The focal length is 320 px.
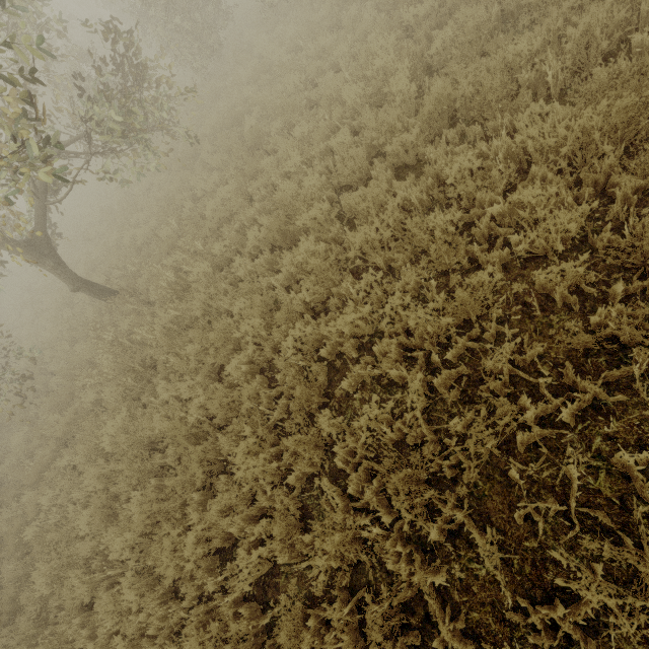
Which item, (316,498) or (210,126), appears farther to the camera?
(210,126)

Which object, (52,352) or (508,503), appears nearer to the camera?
(508,503)

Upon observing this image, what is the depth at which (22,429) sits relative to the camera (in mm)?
9109

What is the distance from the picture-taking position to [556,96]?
14.4 ft

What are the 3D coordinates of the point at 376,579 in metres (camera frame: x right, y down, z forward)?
(0.54, 2.63, 3.35)

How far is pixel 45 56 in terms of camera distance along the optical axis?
8445 mm

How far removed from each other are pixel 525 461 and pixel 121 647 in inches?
222

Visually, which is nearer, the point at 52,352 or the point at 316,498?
the point at 316,498

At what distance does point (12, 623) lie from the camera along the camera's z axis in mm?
6121

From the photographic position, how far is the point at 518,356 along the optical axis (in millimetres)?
3201

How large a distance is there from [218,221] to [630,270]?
24.4ft

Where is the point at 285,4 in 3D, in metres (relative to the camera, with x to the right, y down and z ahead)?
(-1.33, -10.88, 11.04)

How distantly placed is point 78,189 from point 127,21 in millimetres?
11682

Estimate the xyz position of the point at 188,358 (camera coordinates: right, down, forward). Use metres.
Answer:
(-2.74, 0.68, 6.52)

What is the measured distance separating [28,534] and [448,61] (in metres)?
12.3

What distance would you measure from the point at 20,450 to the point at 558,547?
39.2 ft

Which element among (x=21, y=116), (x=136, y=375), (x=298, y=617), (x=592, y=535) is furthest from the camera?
(x=136, y=375)

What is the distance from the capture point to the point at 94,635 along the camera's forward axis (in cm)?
510

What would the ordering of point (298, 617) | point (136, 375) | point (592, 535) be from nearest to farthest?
point (592, 535) → point (298, 617) → point (136, 375)

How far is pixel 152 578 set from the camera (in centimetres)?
486

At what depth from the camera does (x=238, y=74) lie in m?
11.3

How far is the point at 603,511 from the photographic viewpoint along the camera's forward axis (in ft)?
8.57

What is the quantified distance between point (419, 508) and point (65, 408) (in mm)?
9876
